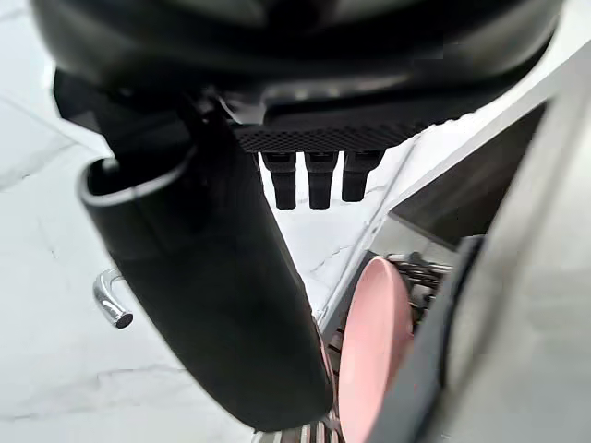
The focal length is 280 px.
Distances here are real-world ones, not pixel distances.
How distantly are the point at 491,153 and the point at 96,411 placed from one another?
800 mm

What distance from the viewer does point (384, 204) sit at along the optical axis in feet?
1.916

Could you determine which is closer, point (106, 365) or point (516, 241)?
point (516, 241)

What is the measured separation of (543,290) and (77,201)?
2.492 ft

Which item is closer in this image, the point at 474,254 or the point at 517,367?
the point at 517,367

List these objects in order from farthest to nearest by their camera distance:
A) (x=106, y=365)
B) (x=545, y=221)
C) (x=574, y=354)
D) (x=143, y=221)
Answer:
(x=106, y=365), (x=545, y=221), (x=574, y=354), (x=143, y=221)

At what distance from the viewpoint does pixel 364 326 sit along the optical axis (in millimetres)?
345

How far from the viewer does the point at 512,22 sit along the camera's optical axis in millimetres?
40

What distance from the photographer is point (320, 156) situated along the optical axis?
0.376 ft

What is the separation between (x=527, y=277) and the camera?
92 mm

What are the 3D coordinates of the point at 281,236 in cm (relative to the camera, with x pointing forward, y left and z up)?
(6.5, 0.4, -0.2)

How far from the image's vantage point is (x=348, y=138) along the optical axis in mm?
75

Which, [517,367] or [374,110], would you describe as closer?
[374,110]

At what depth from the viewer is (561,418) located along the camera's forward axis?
2.50 inches

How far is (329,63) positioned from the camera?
0.142 feet

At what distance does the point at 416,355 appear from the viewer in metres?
0.123

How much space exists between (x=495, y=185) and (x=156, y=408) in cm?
70.4

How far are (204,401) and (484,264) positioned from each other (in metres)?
0.635

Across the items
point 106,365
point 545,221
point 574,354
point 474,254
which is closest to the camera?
point 574,354

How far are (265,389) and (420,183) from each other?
0.305 meters

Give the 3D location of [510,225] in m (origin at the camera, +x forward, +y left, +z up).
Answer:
(0.112, -0.085, 0.001)

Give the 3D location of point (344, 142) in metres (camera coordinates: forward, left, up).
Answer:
(0.077, -0.012, 0.024)

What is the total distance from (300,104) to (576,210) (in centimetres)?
9.3
